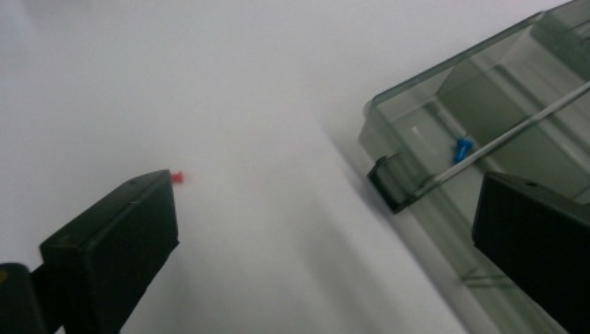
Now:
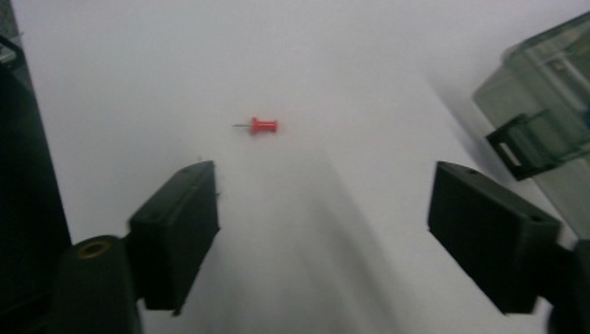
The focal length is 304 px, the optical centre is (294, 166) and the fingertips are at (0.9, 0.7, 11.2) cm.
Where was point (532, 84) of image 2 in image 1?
[384, 132]
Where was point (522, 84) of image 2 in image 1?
[379, 132]
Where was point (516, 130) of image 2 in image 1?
[382, 170]
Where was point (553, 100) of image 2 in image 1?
[398, 145]
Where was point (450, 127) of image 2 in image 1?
[340, 168]
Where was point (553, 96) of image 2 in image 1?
[397, 142]
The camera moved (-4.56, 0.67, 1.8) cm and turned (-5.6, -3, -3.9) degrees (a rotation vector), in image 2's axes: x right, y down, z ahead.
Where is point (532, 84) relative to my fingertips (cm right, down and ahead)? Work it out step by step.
Same point in image 1: (384, 132)
Lens distortion: small
With the camera's turn undone = (384, 132) rotated by (5.6, 3, 3.9) degrees = (406, 108)
Shift in x = 406 - 532 = -126 px
Pixels from centre = 406 - 294 = 112 px
Depth = (focal length * move right - pixels from centre * move ahead) / shift = (304 * (-4.56) - 112 * 1.8) / (-126) = (-1386.24 - 201.6) / (-126) = -1587.84 / (-126) = 12.6 cm
Right of the camera ≈ 10.0 cm
Down from the camera ≈ -3.5 cm
Offset = (right, down, depth) - fingertips = (10.0, -3.5, 12.6) - (0.9, 0.7, 11.2) = (9.1, -4.2, 1.4) cm
If I closed now, would that point be between the fingertips? no
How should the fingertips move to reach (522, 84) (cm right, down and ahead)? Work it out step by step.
Same point in image 1: (379, 132)
Lens distortion: small
With the camera's turn undone = (379, 132) rotated by (5.6, 3, 3.9) degrees = (401, 107)
Shift in x = 401 - 522 = -121 px
Pixels from centre = 401 - 294 = 107 px
Depth = (focal length * move right - pixels from centre * move ahead) / shift = (304 * (-4.56) - 107 * 1.8) / (-121) = (-1386.24 - 192.6) / (-121) = -1578.84 / (-121) = 13.0 cm
Right of the camera ≈ 9.9 cm
Down from the camera ≈ -3.6 cm
Offset = (right, down, depth) - fingertips = (9.9, -3.6, 13.0) - (0.9, 0.7, 11.2) = (9.0, -4.3, 1.8) cm
If I closed now, would that point be between the fingertips? no
